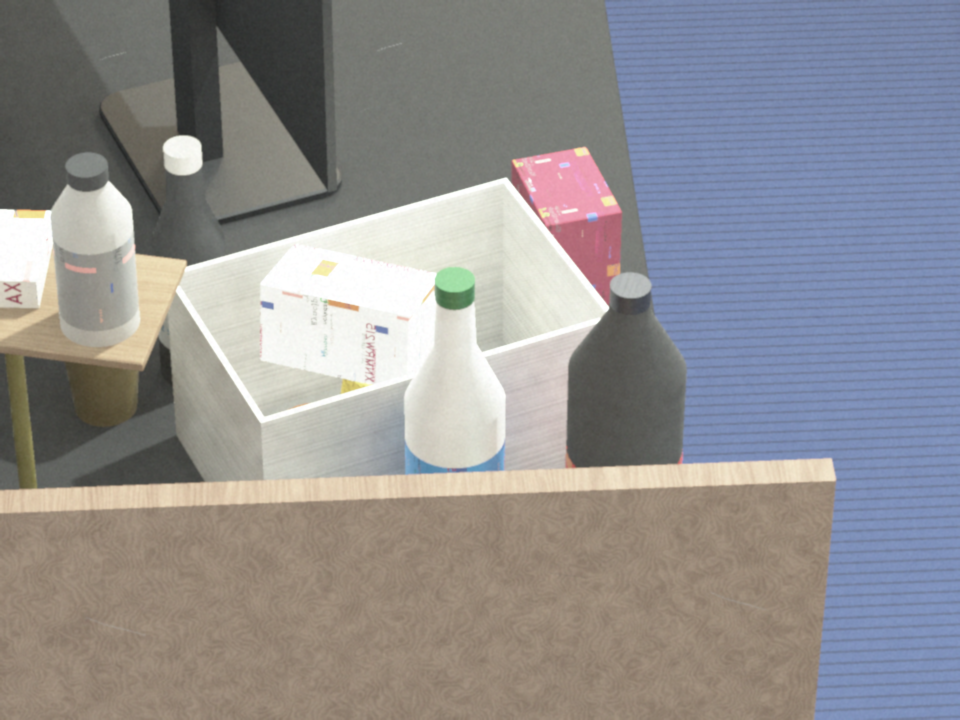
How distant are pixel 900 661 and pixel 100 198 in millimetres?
1653

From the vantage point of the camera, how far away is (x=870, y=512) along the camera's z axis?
13.400 ft

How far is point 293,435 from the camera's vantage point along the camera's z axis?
263.9 cm

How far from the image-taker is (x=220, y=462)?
2.758m

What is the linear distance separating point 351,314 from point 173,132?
543mm

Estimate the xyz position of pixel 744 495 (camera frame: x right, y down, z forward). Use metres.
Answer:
(0.157, 0.080, 2.058)

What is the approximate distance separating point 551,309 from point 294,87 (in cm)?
28.7

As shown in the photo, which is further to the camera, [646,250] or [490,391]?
[646,250]

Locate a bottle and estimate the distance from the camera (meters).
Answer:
(94,256), 2.502 meters

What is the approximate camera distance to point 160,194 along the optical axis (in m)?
3.101

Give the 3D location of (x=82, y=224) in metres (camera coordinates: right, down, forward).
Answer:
(-0.285, -0.097, 2.490)

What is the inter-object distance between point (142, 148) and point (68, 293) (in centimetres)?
63.9

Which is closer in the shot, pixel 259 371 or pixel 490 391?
pixel 490 391

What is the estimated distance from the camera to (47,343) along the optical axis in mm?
2559

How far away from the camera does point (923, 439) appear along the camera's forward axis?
13.731 feet

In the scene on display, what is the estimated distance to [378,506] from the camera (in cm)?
204.5

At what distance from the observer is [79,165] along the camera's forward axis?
248.5 centimetres

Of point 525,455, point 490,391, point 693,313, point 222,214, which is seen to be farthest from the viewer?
point 693,313
